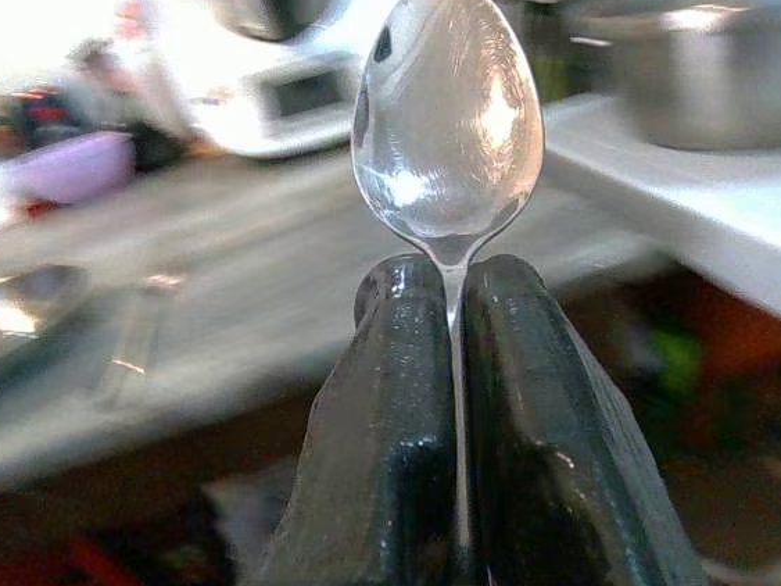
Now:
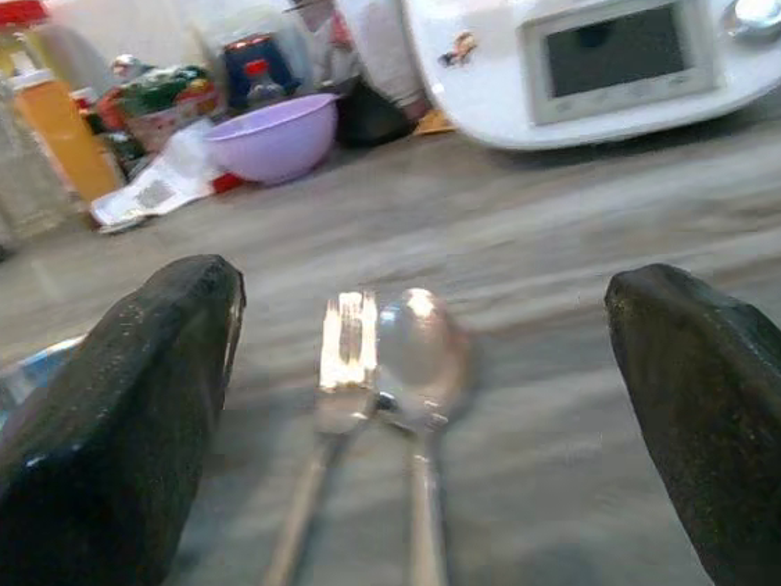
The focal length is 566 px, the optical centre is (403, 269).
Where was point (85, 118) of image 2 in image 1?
out of view
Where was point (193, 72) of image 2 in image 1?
out of view
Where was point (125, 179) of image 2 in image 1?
out of view
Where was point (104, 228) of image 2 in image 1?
out of view
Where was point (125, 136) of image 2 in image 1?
out of view
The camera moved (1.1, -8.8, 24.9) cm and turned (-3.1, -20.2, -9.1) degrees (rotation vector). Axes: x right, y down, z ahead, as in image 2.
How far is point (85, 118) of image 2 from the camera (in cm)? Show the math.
Match in image 1: out of view, so can't triangulate
Depth by eye ≈ 62.3 cm
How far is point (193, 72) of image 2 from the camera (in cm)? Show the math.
Match in image 1: out of view, so can't triangulate
Depth by eye ≈ 62.2 cm
